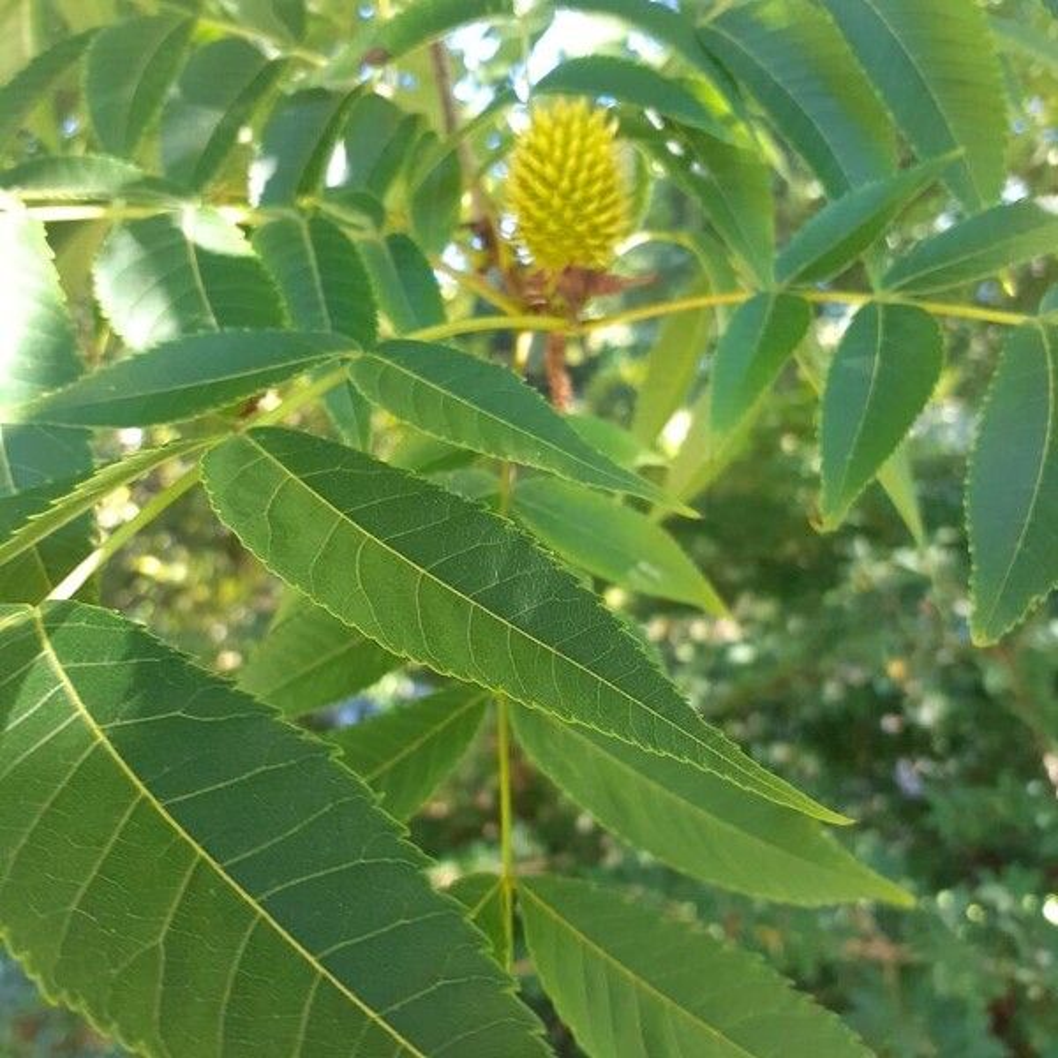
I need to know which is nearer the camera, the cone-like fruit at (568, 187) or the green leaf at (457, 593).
The green leaf

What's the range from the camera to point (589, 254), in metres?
0.332 metres

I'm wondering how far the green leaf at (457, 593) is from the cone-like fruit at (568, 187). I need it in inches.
4.8 inches

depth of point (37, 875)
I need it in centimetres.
21.1 centimetres

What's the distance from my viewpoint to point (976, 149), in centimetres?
29.0 centimetres

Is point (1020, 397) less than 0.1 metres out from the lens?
Nope

